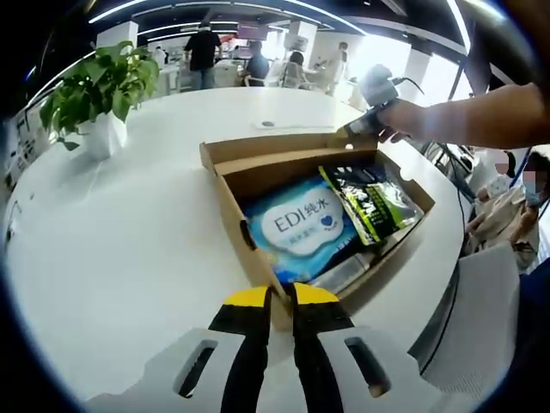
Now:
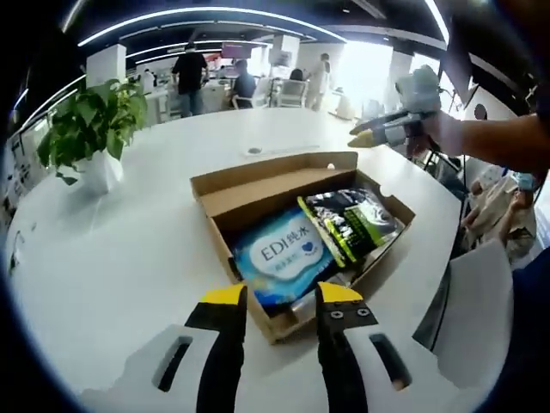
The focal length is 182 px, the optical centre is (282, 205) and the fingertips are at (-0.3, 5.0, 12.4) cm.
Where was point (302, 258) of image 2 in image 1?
[320, 233]
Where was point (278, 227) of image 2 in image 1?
[294, 197]
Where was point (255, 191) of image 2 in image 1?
[271, 159]
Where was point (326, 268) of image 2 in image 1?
[346, 246]
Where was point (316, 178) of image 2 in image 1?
[337, 151]
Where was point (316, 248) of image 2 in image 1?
[336, 222]
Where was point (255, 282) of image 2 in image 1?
[267, 255]
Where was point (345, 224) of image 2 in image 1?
[368, 201]
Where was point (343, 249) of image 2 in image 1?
[366, 226]
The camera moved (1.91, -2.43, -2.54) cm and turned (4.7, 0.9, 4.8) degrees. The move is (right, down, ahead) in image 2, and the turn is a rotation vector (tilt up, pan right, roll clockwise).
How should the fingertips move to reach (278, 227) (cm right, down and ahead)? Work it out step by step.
Match in image 1: (294, 197)
Lens distortion: small
With the camera's turn undone = (294, 197) rotated by (-4.7, -0.9, -4.8) degrees = (291, 211)
Parallax in y = 211 - 227 = -16 px
Pixels from centre = 211 - 205 = 6 px
Depth = (focal length × move down - pixels from centre × move ahead) / parallax = (182 × (-2.43) - 6 × (-2.54)) / (-16) = (-442.26 - (-15.24)) / (-16) = -427.02 / (-16) = 26.7 cm
Right of the camera = (x - centre x) × depth / focal length = (278 - 282) × 26.7 / 182 = -0.6 cm
Down from the camera = (y - centre y) × depth / focal length = (227 - 205) × 26.7 / 182 = 3.2 cm
From the fingertips = (right, down, depth) - fingertips = (-0.6, 3.2, 26.7) - (-0.3, 5.0, 12.4) = (-0.3, -1.8, 14.3) cm
Would closing now pinch that exact spot? no
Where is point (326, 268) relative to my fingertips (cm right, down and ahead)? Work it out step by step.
Match in image 1: (346, 246)
Lens distortion: small
With the camera's turn undone = (346, 246) rotated by (-4.7, -0.9, -4.8) degrees = (348, 256)
Parallax in x = 348 - 326 = 22 px
Pixels from centre = 348 - 282 = 66 px
Depth = (focal length × move right - pixels from centre × move ahead) / parallax = (182 × 1.91 - 66 × (-2.54)) / 22 = (347.62 - (-167.64)) / 22 = 515.26 / 22 = 23.4 cm
Right of the camera ≈ 6.1 cm
Down from the camera ≈ 8.8 cm
From the fingertips = (right, down, depth) - fingertips = (6.1, 8.8, 23.4) - (-0.3, 5.0, 12.4) = (6.4, 3.8, 11.0) cm
Would closing now pinch that exact spot? no
